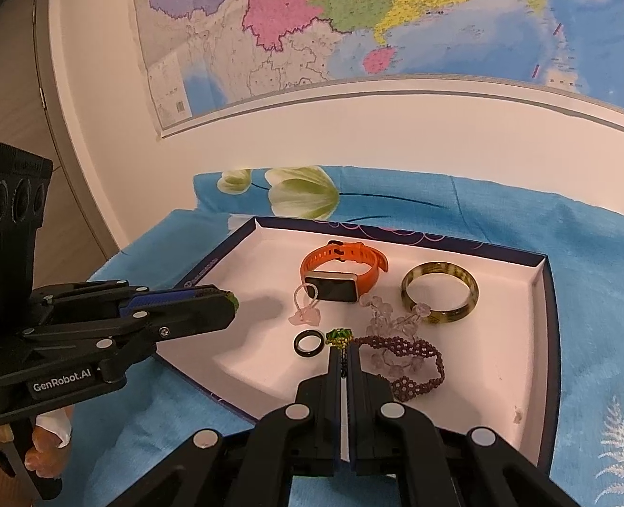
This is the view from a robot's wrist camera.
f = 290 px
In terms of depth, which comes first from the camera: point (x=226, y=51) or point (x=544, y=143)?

Point (x=544, y=143)

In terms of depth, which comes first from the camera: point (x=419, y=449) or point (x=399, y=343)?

Point (x=419, y=449)

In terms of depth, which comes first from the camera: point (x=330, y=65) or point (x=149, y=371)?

Point (x=149, y=371)

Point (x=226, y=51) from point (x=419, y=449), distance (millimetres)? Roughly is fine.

483 mm

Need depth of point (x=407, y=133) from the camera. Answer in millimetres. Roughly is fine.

293 mm

